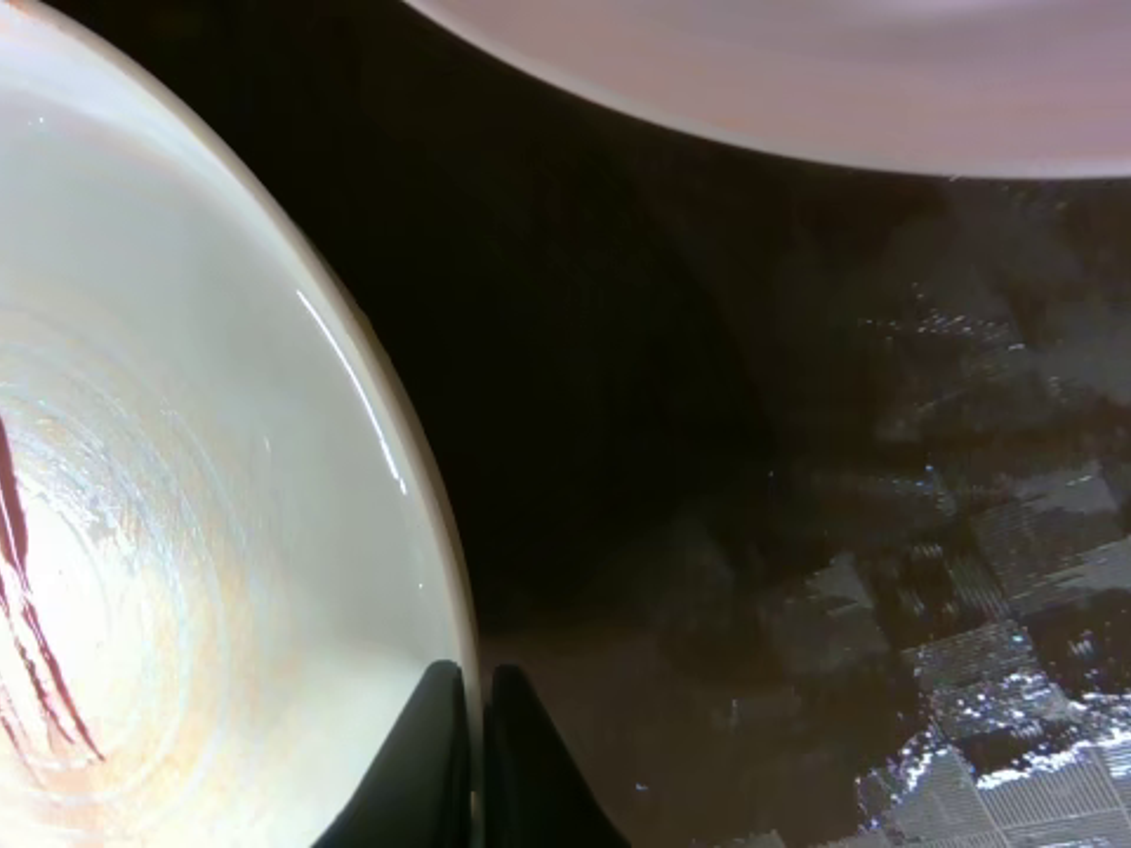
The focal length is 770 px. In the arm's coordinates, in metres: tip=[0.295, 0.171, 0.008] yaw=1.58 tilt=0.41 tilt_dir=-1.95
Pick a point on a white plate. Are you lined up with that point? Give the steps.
White plate: at (12, 246)
Going straight down, the gripper lands at: (515, 635)
Offset right in the picture ≈ -0.081 m
Offset up in the picture ≈ 0.054 m
Picture right, in the arm's axes = (cos(yaw), sin(yaw)) = (cos(1.58), sin(1.58)) = (-0.009, 1.000)
Picture up, in the arm's axes = (-sin(yaw), cos(yaw)) = (-1.000, -0.009)
Move = offset right · picture right + offset up · picture up = -0.081 · (-0.009, 1.000) + 0.054 · (-1.000, -0.009) = (-0.053, -0.081) m
New position = tip + move = (0.295, 0.171) + (-0.053, -0.081) = (0.242, 0.090) m
Length of the move = √((-0.053)² + (-0.081)²) = 0.097 m
Lined up (within 0.02 m)? 0.097 ≥ 0.02, so no
